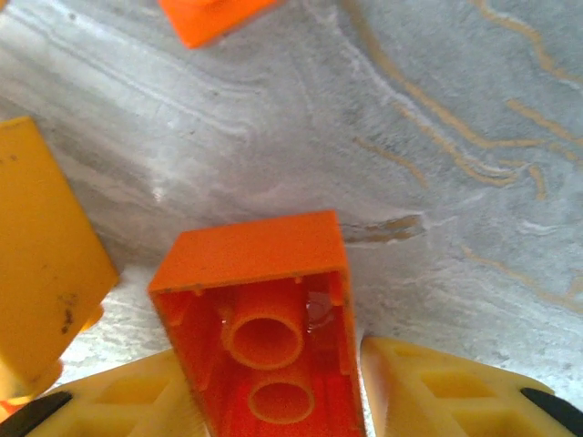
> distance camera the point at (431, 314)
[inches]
The point at (431, 314) sits about 3.4 in away.
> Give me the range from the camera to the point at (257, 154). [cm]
7.0 cm, roughly.
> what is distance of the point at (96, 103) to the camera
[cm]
Maybe 6.5 cm.
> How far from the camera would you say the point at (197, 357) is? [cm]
I'd say 6.6 cm.
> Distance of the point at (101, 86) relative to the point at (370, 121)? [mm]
About 50 mm apart.
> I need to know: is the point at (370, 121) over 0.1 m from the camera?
nope
